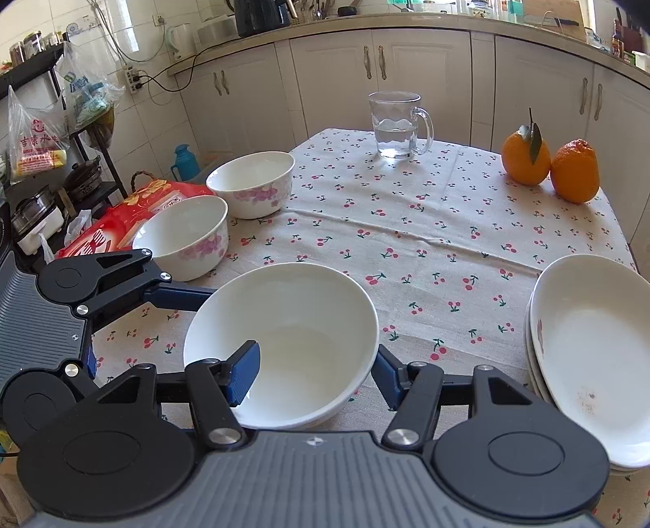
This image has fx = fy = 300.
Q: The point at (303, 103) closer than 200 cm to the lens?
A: yep
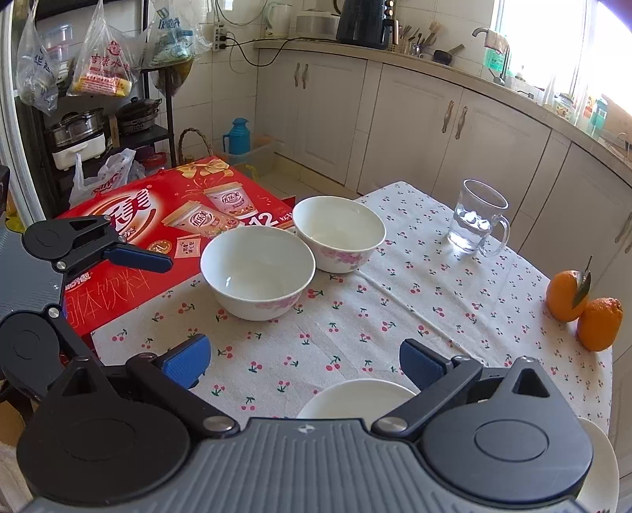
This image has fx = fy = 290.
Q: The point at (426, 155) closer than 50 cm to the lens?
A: nope
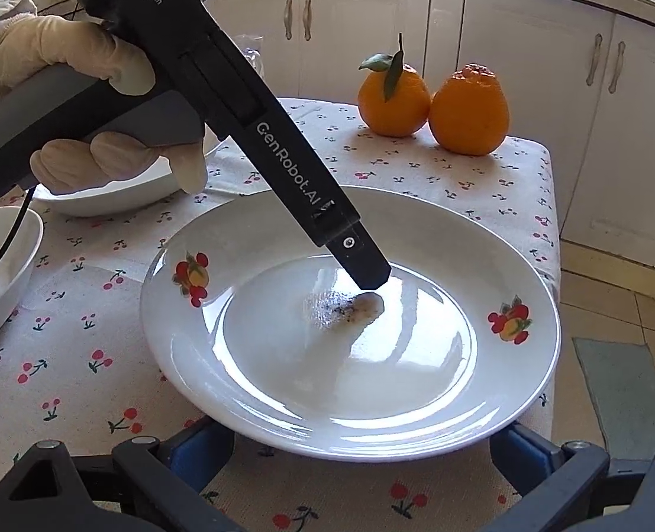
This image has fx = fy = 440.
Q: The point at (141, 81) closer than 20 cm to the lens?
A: yep
